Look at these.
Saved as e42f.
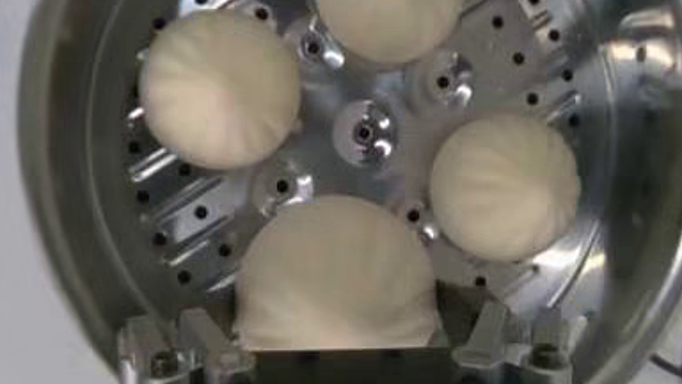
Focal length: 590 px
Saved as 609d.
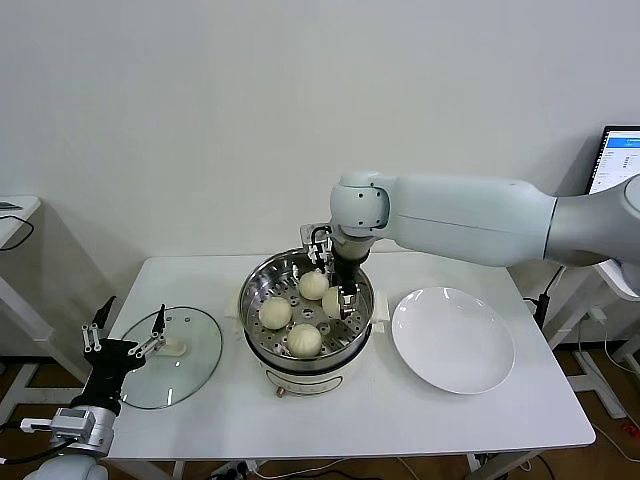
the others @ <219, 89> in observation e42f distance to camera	26 cm
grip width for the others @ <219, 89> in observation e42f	7 cm
